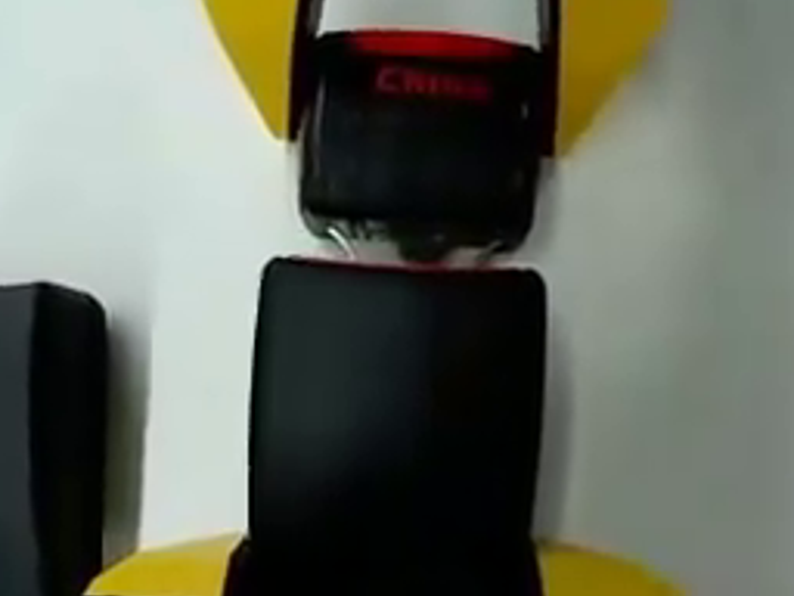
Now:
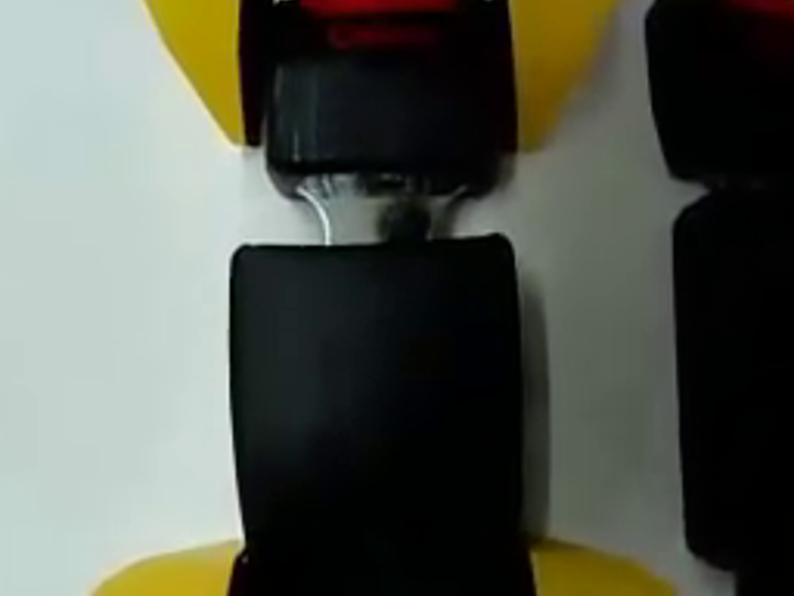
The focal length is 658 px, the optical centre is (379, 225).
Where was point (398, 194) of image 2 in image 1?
moved
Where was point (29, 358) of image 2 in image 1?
out of view
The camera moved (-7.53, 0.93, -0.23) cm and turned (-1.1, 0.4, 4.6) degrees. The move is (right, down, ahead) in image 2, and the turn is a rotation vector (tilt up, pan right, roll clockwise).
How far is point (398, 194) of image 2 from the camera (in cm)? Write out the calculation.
In image 1: it moved, so can't triangulate
Estimated depth ~ 12.9 cm
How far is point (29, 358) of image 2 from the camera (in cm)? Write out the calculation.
In image 1: out of view, so can't triangulate
Estimated depth ~ 14.0 cm
